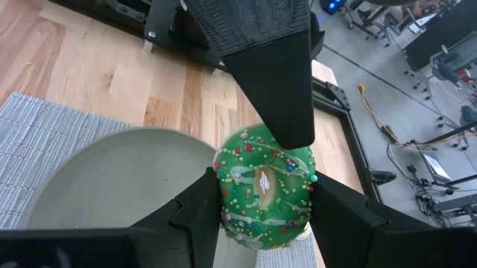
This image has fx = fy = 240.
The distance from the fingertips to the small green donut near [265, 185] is 0.7in.
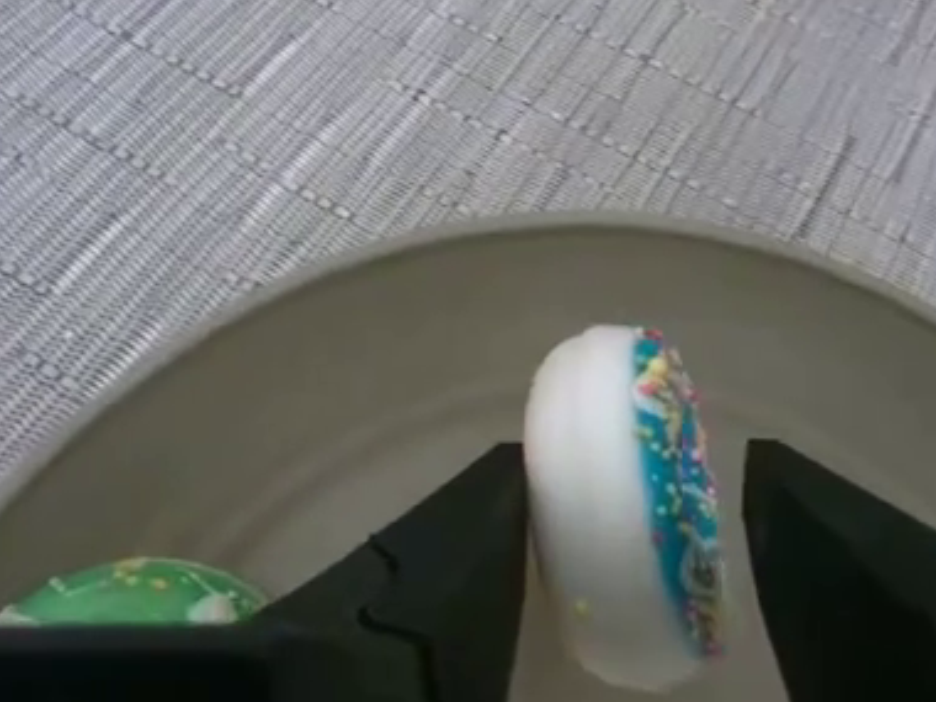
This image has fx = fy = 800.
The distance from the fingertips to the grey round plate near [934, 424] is 2.3in.
